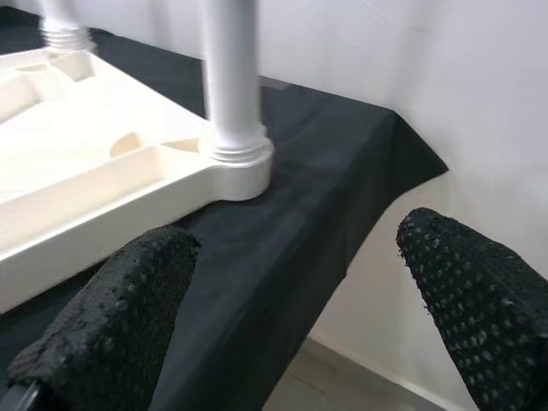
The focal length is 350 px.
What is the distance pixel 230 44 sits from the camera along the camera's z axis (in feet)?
0.782

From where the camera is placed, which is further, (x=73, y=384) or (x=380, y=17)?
(x=380, y=17)

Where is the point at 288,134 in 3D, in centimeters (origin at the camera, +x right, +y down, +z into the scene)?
(1.4, -7.7, 39.3)

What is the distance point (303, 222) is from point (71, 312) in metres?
0.237

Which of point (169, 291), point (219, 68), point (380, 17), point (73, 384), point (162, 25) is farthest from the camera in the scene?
point (162, 25)

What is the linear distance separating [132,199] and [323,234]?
15.7cm

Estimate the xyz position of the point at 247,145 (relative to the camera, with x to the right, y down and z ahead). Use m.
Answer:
(-0.024, -0.049, 0.291)

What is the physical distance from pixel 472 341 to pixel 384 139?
36.4cm

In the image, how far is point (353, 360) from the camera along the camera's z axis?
82.0cm

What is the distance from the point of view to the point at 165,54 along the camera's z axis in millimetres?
579

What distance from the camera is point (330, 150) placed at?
0.371 m

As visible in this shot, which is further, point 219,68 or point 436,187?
point 436,187

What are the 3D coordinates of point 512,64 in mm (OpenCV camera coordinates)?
(239, -140, 351)

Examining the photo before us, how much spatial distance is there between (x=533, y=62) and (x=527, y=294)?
0.380 metres

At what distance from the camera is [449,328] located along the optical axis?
0.079 m

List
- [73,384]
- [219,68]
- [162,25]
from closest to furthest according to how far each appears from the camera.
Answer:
[73,384], [219,68], [162,25]

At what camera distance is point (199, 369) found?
200 mm

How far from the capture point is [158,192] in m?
0.258

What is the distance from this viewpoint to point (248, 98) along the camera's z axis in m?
0.273

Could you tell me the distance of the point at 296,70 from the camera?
1.594 ft

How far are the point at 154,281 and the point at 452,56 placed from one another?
0.410 metres

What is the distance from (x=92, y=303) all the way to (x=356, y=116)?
40.6cm
